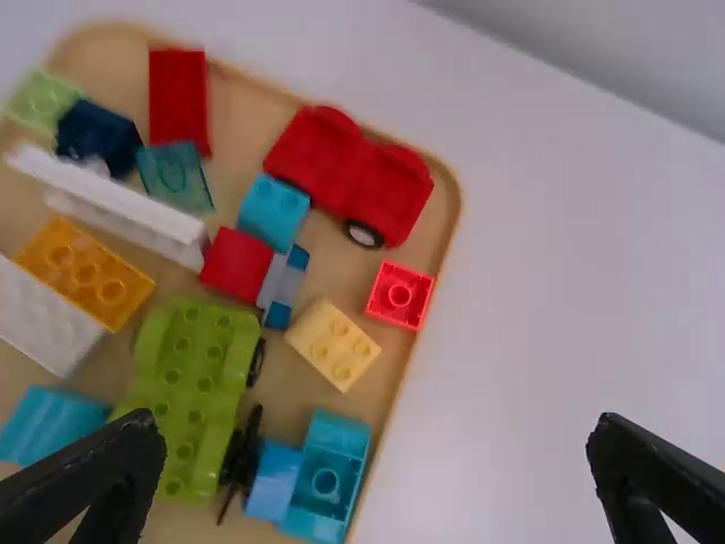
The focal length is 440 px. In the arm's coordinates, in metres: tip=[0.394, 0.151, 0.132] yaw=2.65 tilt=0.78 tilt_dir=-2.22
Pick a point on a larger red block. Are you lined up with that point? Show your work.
Larger red block: pixel (177, 70)
Going straight down, the gripper lands at: (333, 425)
Error right in the image ≈ -0.097 m
Error up in the image ≈ 0.199 m
Image right, in the arm's axes = (cos(yaw), sin(yaw)) = (cos(2.65), sin(2.65)) = (-0.882, 0.472)
Image up, in the arm's axes = (-sin(yaw), cos(yaw)) = (-0.472, -0.882)
Move = error right × image right + error up × image up = -0.097 × (-0.882, 0.472) + 0.199 × (-0.472, -0.882) = (-0.008, -0.221) m
Target = tip + move = (0.394, 0.151) + (-0.008, -0.221) = (0.386, -0.070) m
Distance to move = √((-0.008)² + (-0.221)²) = 0.221 m
Lined up (within 0.02 m)? 0.221 ≥ 0.02, so no
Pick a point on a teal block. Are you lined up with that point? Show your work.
Teal block: pixel (172, 172)
Going straight down, the gripper lands at: (333, 425)
Error right in the image ≈ -0.091 m
Error up in the image ≈ 0.133 m
Image right, in the arm's axes = (cos(yaw), sin(yaw)) = (cos(2.65), sin(2.65)) = (-0.882, 0.472)
Image up, in the arm's axes = (-sin(yaw), cos(yaw)) = (-0.472, -0.882)
Move = error right × image right + error up × image up = -0.091 × (-0.882, 0.472) + 0.133 × (-0.472, -0.882) = (0.017, -0.160) m
Target = tip + move = (0.394, 0.151) + (0.017, -0.160) = (0.411, -0.009) m
Distance to move = √(0.017² + (-0.160)²) = 0.161 m
Lined up (within 0.02 m)? 0.161 ≥ 0.02, so no
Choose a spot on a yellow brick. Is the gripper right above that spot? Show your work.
Yellow brick: pixel (335, 346)
Going straight down, the gripper lands at: (333, 425)
Error right in the image ≈ 0.001 m
Error up in the image ≈ 0.041 m
Image right, in the arm's axes = (cos(yaw), sin(yaw)) = (cos(2.65), sin(2.65)) = (-0.882, 0.472)
Image up, in the arm's axes = (-sin(yaw), cos(yaw)) = (-0.472, -0.882)
Move = error right × image right + error up × image up = 0.001 × (-0.882, 0.472) + 0.041 × (-0.472, -0.882) = (-0.020, -0.036) m
Target = tip + move = (0.394, 0.151) + (-0.020, -0.036) = (0.374, 0.115) m
Distance to move = √((-0.020)² + (-0.036)²) = 0.041 m
Lined up (within 0.02 m)? 0.041 ≥ 0.02, so no
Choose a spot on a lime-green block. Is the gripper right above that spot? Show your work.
Lime-green block: pixel (199, 350)
Going straight down, the gripper lands at: (333, 425)
Error right in the image ≈ -0.069 m
Error up in the image ≈ 0.037 m
Image right, in the arm's axes = (cos(yaw), sin(yaw)) = (cos(2.65), sin(2.65)) = (-0.882, 0.472)
Image up, in the arm's axes = (-sin(yaw), cos(yaw)) = (-0.472, -0.882)
Move = error right × image right + error up × image up = -0.069 × (-0.882, 0.472) + 0.037 × (-0.472, -0.882) = (0.043, -0.065) m
Target = tip + move = (0.394, 0.151) + (0.043, -0.065) = (0.437, 0.086) m
Distance to move = √(0.043² + (-0.065)²) = 0.078 m
Lined up (within 0.02 m)? 0.078 ≥ 0.02, so no
